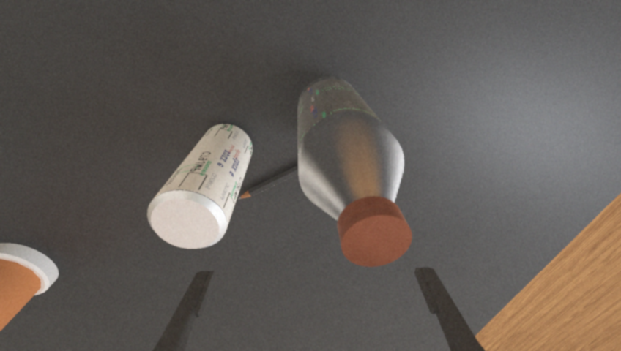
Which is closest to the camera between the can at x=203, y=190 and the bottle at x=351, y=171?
the bottle
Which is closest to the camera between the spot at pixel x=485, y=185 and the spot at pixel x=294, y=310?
the spot at pixel x=485, y=185
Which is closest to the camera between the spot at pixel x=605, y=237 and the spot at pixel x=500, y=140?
the spot at pixel x=500, y=140
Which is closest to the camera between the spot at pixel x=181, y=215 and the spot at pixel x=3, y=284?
the spot at pixel x=181, y=215
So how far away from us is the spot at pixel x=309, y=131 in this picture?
6.4 inches
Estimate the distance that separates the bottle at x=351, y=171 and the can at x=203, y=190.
4.1 inches
